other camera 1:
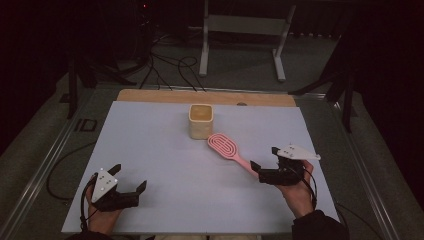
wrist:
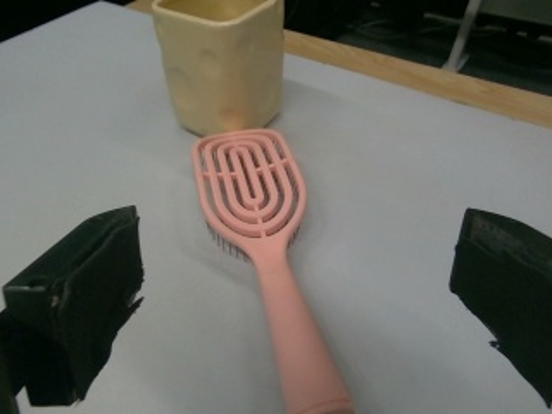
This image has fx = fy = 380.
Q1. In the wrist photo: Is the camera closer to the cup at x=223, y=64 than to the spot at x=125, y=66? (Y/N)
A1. Y

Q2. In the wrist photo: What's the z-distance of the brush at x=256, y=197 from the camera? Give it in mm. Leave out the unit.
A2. 253

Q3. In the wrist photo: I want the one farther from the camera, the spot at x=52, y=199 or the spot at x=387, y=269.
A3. spot at x=52, y=199

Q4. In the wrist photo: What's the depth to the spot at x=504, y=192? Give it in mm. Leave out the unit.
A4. 297

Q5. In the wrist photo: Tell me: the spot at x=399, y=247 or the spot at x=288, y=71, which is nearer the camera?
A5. spot at x=399, y=247

